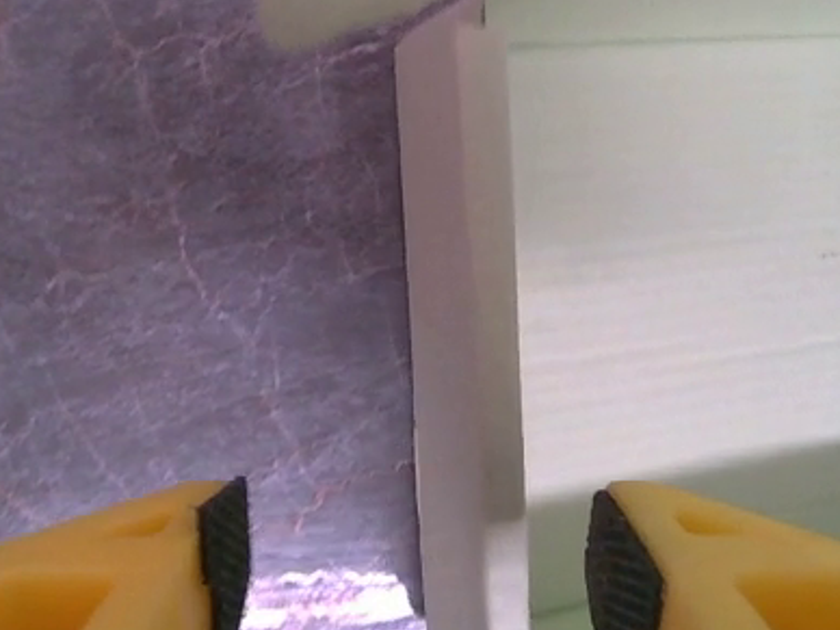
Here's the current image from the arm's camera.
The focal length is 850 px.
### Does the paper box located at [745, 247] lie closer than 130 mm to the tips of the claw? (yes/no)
Yes.

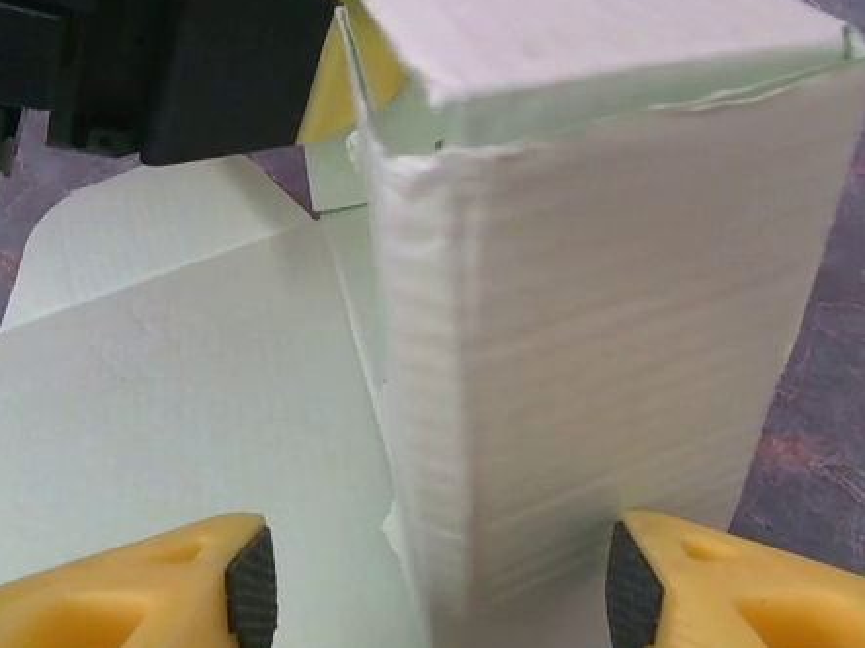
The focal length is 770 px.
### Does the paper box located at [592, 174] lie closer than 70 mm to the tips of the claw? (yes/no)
Yes.

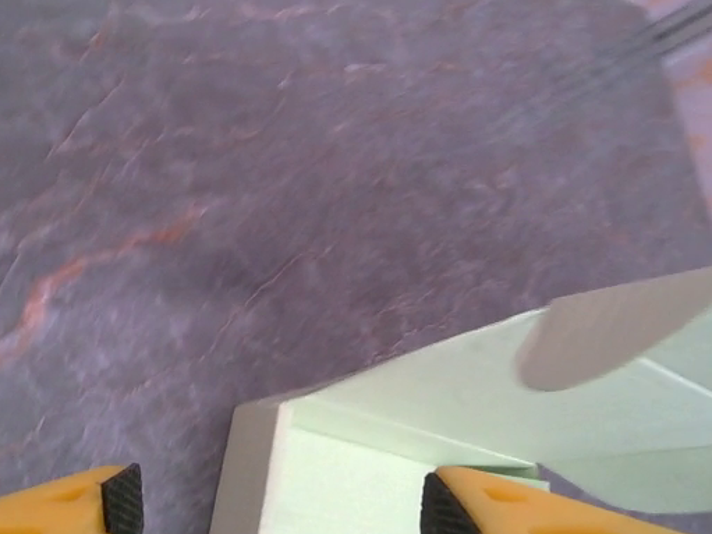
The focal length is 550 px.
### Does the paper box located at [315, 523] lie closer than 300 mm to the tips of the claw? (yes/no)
Yes.

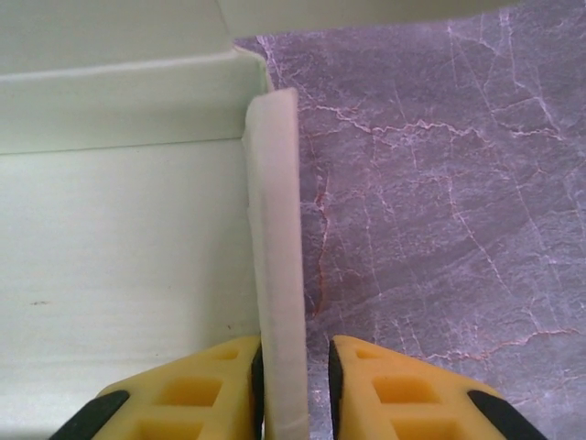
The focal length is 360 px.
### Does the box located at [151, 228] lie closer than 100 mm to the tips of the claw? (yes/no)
Yes.

